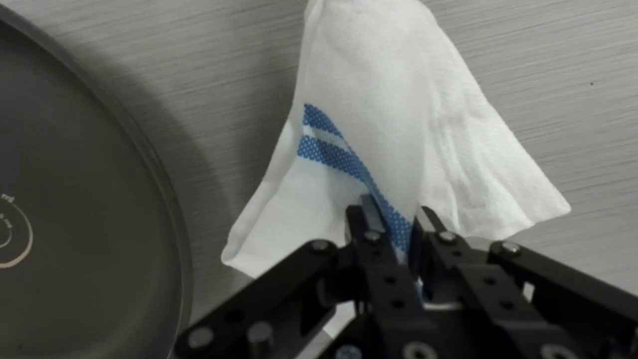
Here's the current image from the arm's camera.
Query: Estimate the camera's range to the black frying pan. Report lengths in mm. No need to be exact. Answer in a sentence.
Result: The depth is 268 millimeters.
